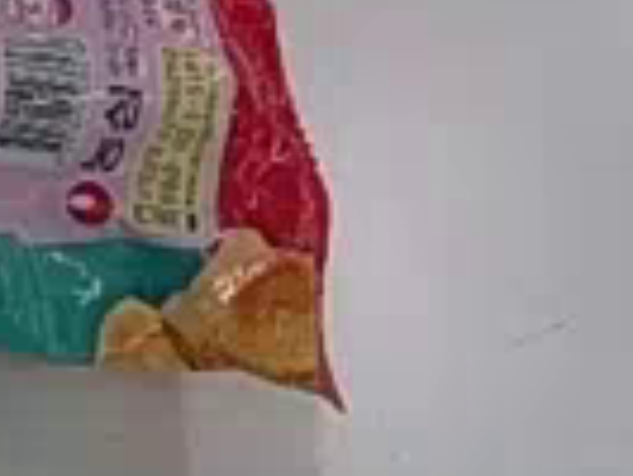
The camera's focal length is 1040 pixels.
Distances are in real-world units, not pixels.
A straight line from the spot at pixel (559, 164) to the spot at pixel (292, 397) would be 15.7 centimeters long.
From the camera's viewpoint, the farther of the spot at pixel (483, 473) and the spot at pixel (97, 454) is the spot at pixel (483, 473).
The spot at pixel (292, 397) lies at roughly 26.2 centimeters from the camera.
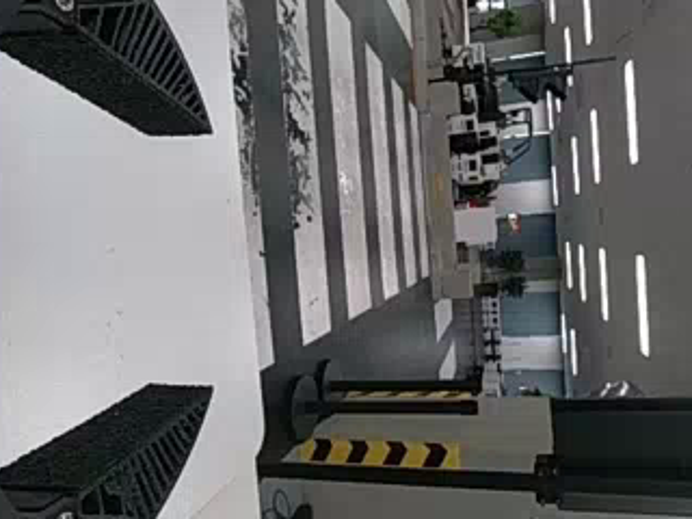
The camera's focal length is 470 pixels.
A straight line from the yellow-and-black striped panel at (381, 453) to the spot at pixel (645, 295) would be 478.1 centimeters long.
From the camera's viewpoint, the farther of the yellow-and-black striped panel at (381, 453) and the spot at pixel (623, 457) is the yellow-and-black striped panel at (381, 453).
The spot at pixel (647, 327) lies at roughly 542.7 centimeters from the camera.
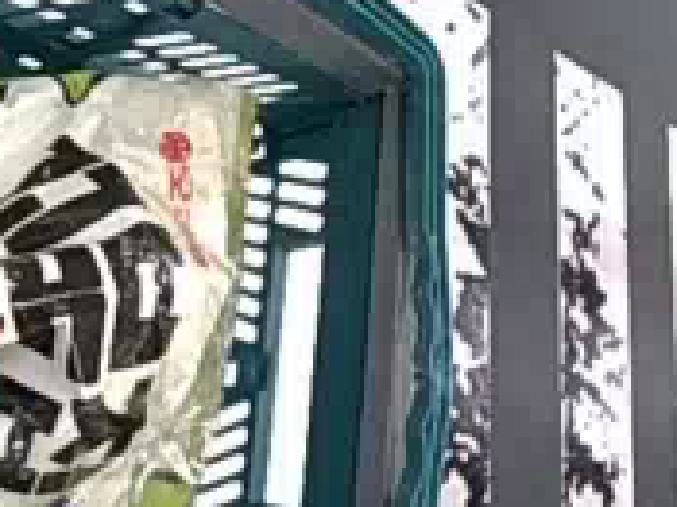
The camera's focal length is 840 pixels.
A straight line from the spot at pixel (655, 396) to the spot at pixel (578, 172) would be 74.2 centimeters long.
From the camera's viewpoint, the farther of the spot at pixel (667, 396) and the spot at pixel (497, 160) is the spot at pixel (667, 396).
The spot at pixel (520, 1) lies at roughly 233.0 centimeters from the camera.
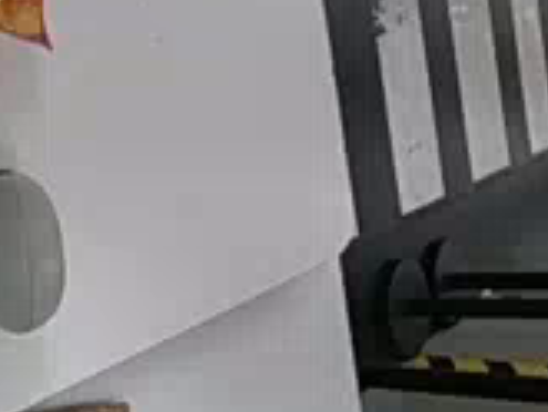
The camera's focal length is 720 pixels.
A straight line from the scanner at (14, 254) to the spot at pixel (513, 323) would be 246.0 centimeters long.
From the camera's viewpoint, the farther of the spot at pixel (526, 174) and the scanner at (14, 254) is the spot at pixel (526, 174).
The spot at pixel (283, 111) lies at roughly 55.9 centimeters from the camera.
